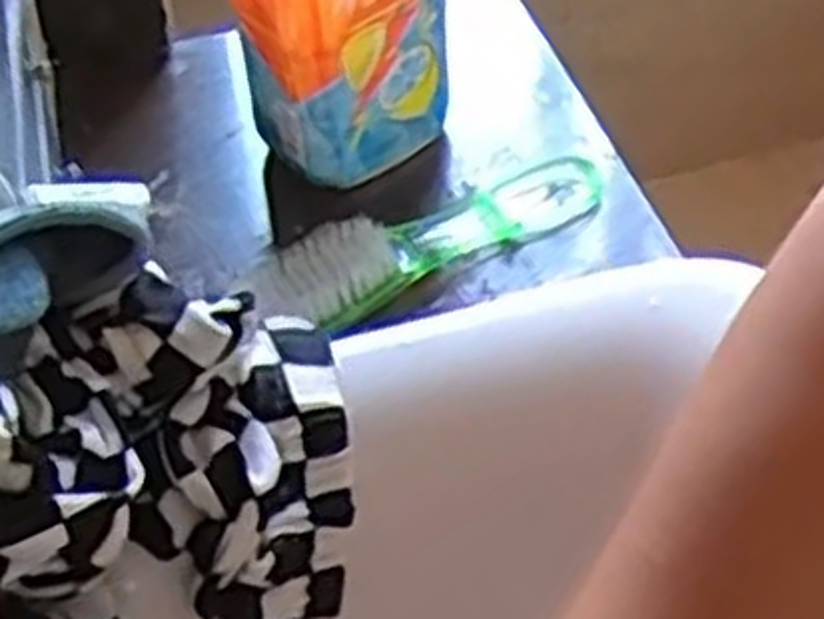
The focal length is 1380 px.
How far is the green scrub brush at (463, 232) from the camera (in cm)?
63.9
